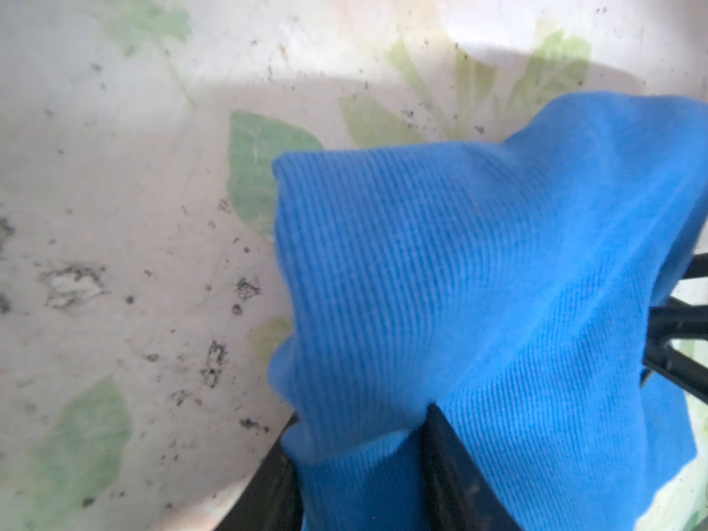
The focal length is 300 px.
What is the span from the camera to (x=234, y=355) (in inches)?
3.49

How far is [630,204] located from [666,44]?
0.407ft

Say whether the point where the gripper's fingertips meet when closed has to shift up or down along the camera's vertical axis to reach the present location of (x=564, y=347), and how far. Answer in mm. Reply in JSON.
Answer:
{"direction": "up", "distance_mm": 21}

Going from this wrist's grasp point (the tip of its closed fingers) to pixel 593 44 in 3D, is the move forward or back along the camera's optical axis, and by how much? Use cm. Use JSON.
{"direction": "forward", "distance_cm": 2.6}

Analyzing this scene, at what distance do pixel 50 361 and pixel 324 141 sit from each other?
8.5 cm

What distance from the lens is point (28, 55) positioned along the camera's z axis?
2.52 inches

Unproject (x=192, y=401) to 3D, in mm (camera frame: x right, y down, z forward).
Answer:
(-45, 35, 86)

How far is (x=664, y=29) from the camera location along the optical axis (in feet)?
0.45

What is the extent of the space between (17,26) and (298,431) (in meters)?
0.10

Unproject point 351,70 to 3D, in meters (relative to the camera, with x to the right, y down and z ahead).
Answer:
(-0.001, -0.055, 0.088)

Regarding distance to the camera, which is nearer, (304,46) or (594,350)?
(304,46)

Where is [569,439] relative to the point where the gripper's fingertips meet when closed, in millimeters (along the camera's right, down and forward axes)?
(70, 7, 4)

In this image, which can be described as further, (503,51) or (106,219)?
(503,51)

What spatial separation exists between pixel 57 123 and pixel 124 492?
8.7 centimetres

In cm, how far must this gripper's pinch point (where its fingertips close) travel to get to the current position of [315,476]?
3.0

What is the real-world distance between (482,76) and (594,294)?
83mm

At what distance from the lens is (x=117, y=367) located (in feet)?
0.26

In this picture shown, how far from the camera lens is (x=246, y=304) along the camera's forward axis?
3.45 inches

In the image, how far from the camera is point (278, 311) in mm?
91

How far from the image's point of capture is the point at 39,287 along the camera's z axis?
71 millimetres

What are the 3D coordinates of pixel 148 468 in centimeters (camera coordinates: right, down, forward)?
(-5.6, 5.1, 8.5)

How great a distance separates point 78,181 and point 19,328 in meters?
0.03

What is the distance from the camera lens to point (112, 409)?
0.08 metres

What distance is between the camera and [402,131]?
3.79 inches

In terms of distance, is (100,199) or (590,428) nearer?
(100,199)
